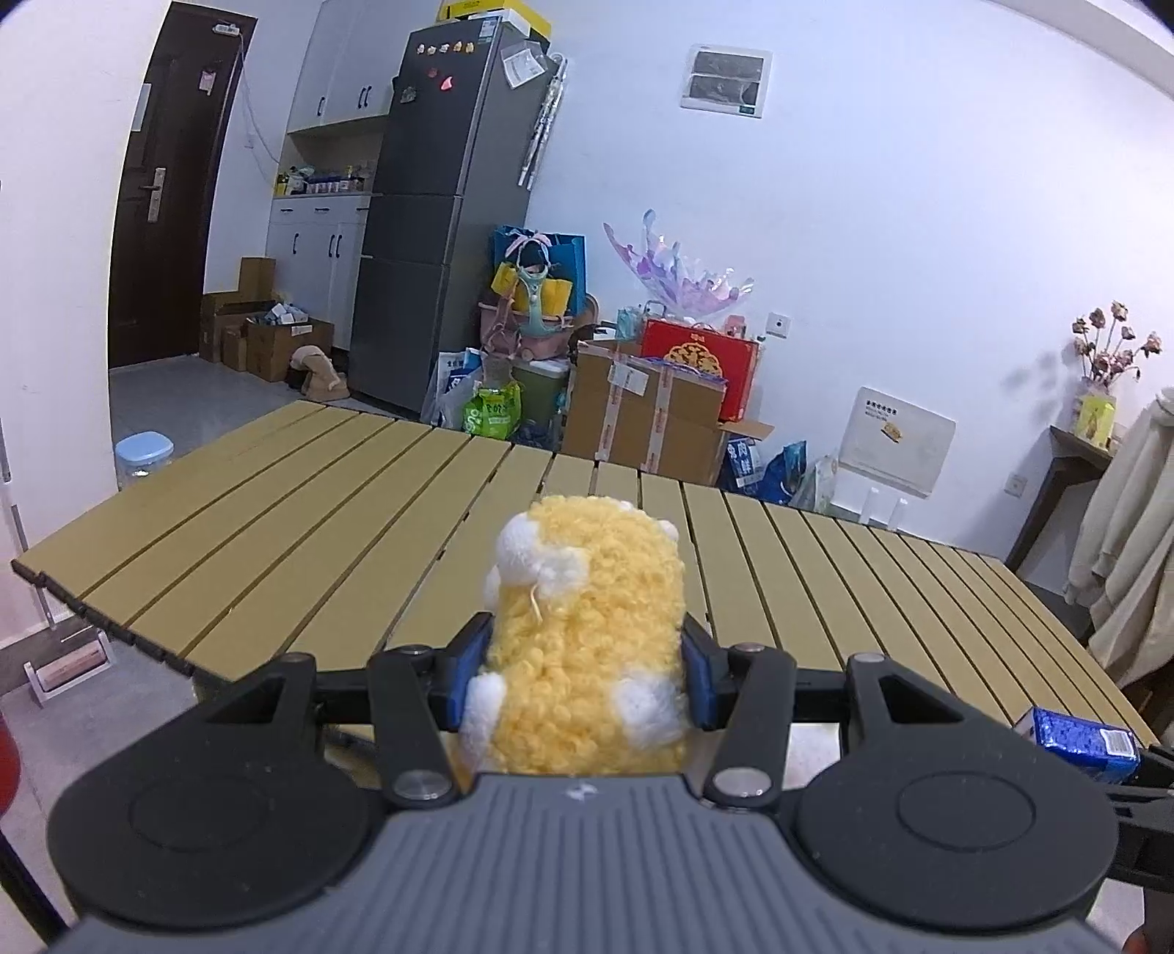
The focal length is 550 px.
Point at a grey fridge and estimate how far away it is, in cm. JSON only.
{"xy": [458, 130], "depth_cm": 181.8}
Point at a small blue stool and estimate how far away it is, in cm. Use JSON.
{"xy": [140, 455], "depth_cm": 79.0}
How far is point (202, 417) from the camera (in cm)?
188.9
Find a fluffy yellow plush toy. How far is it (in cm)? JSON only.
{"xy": [580, 684], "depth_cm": 10.7}
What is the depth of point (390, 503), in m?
0.537
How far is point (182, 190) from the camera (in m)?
2.127
